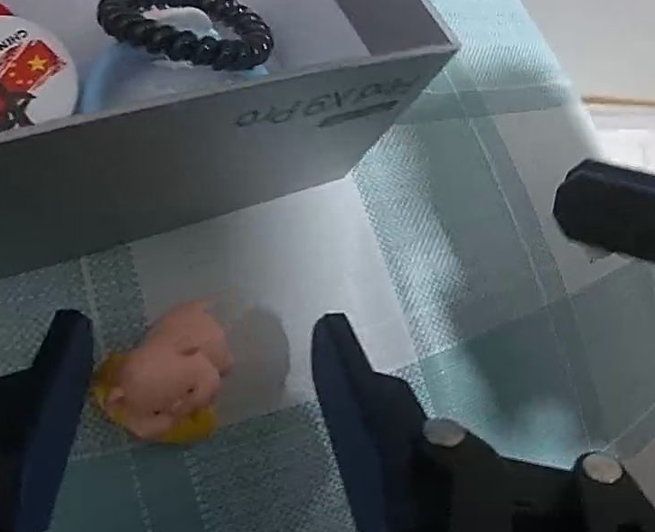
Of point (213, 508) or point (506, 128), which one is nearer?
point (213, 508)

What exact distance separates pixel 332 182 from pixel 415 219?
2.9 centimetres

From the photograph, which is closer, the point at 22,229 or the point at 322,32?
the point at 22,229

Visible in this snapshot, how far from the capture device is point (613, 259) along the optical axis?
21.3 centimetres

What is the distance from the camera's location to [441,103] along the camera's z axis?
19.8cm

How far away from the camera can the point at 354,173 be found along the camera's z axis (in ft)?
0.559

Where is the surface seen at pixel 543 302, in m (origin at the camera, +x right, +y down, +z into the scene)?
(0.077, 0.014, 0.188)

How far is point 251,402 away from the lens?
0.134m

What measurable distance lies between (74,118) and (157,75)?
0.271 ft

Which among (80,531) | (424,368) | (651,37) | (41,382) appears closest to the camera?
(41,382)

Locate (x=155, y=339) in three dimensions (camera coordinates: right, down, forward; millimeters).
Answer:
(-36, 16, 114)

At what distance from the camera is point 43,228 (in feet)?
0.329

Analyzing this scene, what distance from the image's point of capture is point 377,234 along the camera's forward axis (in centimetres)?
16.6

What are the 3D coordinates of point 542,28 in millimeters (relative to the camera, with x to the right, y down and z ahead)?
(251, -247, 544)

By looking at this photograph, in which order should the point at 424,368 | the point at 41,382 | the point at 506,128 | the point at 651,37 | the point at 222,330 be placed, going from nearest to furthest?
the point at 41,382 → the point at 222,330 → the point at 424,368 → the point at 506,128 → the point at 651,37

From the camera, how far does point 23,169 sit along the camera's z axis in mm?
76

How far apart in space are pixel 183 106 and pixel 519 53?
20.1 centimetres

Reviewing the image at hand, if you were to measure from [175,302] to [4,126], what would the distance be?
2.39 inches

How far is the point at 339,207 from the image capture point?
16.4cm

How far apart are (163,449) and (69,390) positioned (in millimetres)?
36

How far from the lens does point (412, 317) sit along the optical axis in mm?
162

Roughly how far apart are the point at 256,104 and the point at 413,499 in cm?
7.0

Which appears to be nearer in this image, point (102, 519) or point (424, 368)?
point (102, 519)
